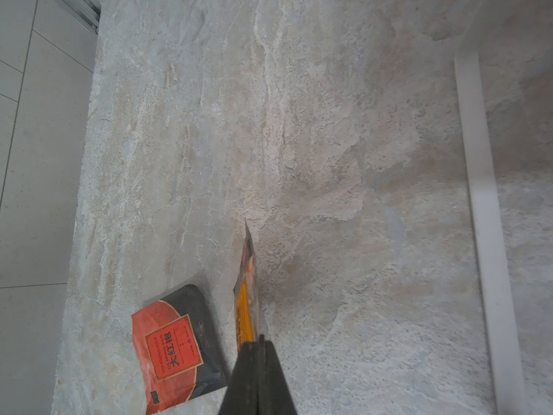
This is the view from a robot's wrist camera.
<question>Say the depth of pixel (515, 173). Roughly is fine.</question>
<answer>14 cm</answer>
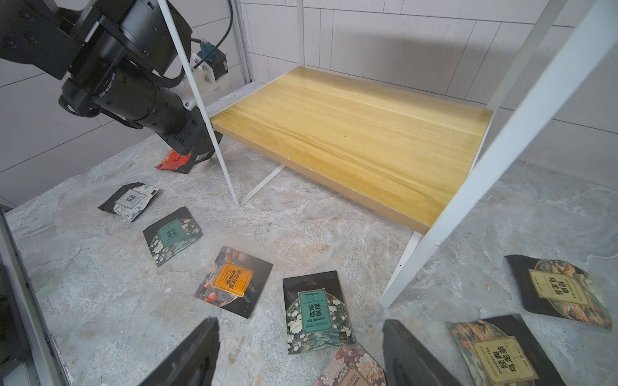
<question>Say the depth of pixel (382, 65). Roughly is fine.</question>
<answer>51 cm</answer>
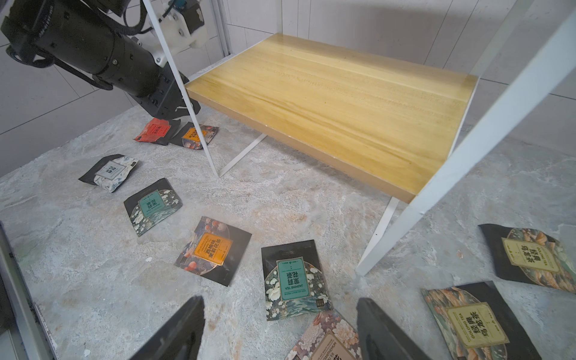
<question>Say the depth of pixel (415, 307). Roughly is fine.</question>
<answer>24 cm</answer>
